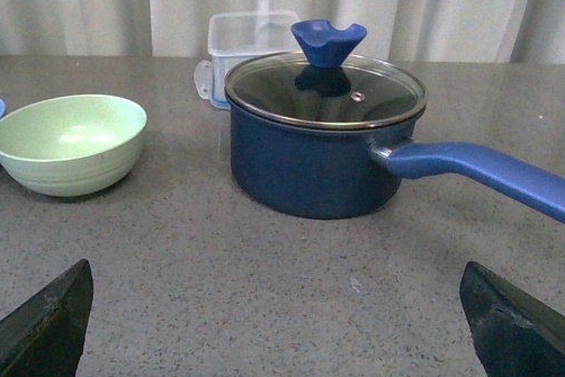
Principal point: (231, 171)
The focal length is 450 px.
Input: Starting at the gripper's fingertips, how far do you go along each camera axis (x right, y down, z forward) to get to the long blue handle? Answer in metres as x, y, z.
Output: (0.162, -0.009, 0.131)
